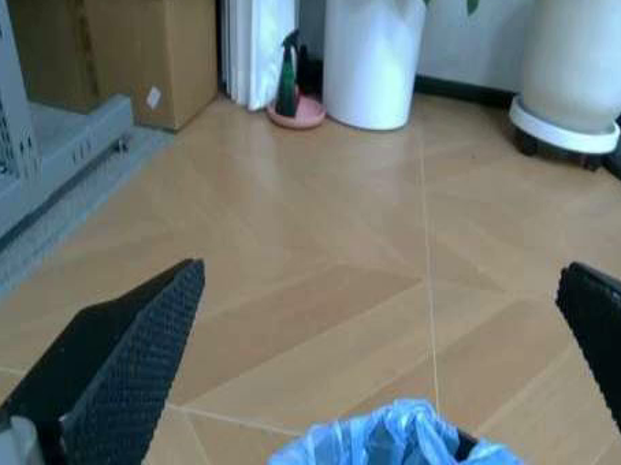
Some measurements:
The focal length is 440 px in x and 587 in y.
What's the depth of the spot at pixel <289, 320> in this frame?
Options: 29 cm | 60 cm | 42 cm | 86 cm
86 cm

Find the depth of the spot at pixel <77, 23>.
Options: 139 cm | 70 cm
139 cm

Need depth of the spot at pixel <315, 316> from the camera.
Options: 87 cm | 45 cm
87 cm

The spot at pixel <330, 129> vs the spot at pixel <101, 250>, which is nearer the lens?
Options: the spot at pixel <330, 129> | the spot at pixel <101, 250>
the spot at pixel <101, 250>

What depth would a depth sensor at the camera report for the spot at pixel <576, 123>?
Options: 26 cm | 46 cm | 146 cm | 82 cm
146 cm

